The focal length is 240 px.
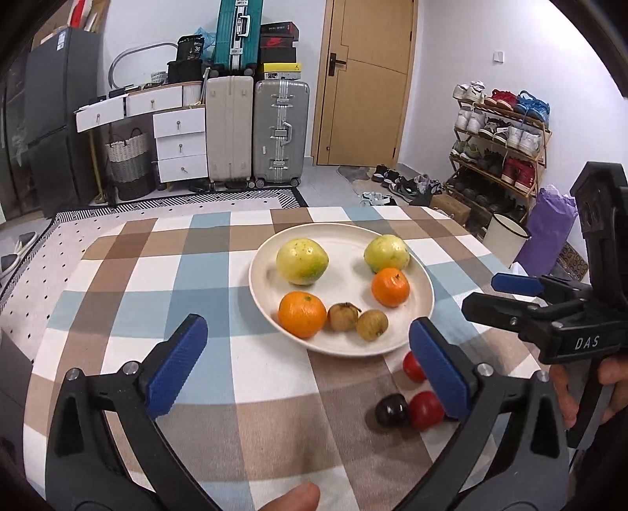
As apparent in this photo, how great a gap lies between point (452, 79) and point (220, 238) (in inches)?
85.58

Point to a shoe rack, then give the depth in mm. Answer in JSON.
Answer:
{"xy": [499, 142], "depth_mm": 958}

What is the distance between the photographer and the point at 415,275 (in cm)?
26.6

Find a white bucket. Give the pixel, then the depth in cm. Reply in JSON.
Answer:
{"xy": [506, 240], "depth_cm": 87.4}

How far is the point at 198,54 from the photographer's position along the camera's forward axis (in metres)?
1.024

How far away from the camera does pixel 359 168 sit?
219.7 centimetres

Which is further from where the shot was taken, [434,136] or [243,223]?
[434,136]

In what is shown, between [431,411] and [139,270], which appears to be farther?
[139,270]

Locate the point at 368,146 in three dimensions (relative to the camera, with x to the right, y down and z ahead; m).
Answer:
(0.590, -0.961, 2.139)

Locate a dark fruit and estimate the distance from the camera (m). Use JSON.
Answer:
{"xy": [391, 409], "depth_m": 0.135}

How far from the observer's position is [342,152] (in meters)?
2.116

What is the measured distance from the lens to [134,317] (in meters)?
0.194

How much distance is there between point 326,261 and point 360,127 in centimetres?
213.9

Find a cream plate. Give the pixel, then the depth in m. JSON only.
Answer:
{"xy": [420, 281], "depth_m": 0.256}

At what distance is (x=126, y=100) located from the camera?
0.953 metres

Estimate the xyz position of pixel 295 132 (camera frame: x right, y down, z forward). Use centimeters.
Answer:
(-7.5, -71.9, 142.0)

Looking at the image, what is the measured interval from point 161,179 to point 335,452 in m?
1.688

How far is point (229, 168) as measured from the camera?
146.8 cm

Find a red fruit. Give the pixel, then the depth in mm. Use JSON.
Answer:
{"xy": [426, 405], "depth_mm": 131}

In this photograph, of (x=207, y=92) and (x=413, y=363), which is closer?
(x=413, y=363)

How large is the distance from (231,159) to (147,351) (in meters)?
1.467

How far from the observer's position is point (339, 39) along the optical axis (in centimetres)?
145.9
